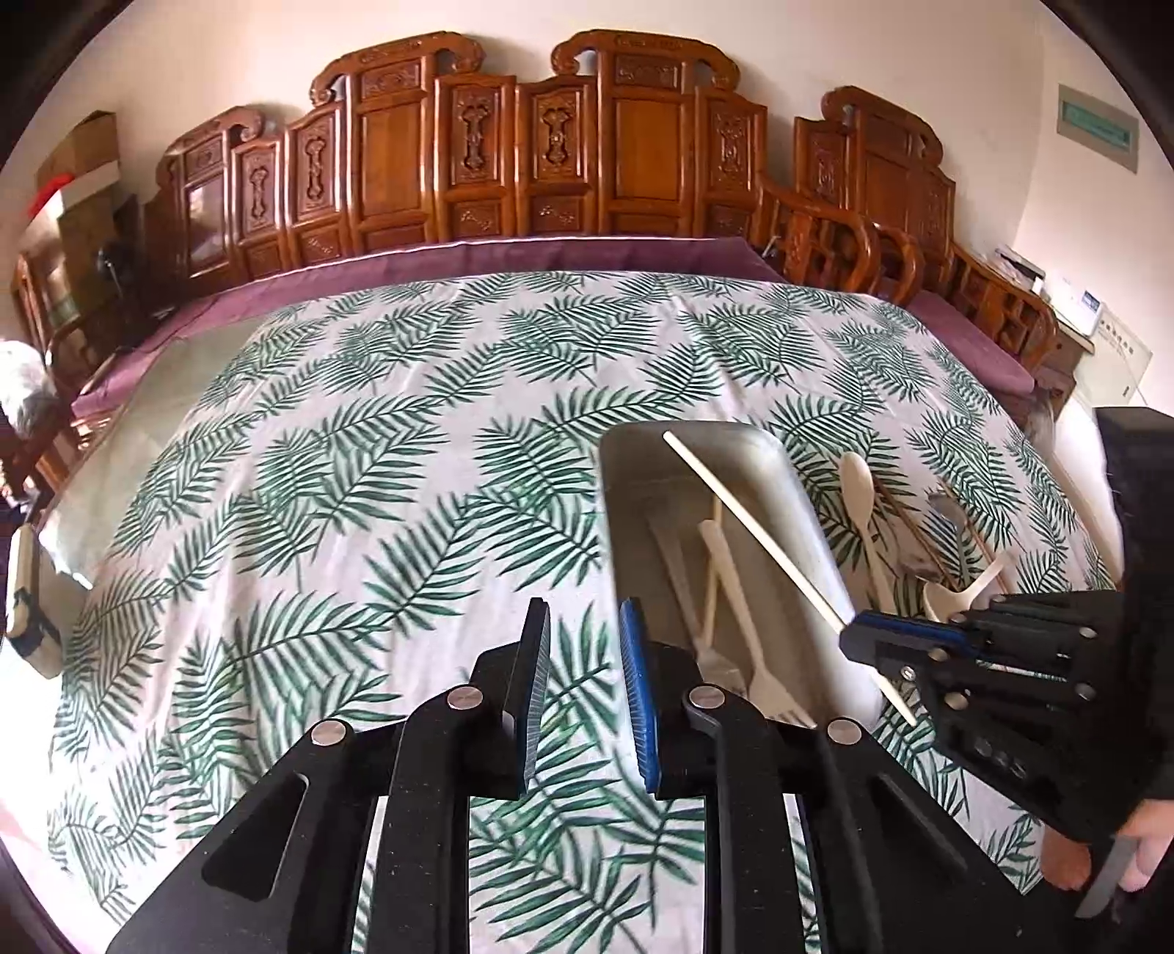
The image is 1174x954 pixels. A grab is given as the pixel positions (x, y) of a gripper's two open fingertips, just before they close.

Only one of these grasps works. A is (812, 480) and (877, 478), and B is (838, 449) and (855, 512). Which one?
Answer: A

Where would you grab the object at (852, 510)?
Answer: [[826, 492], [878, 495]]

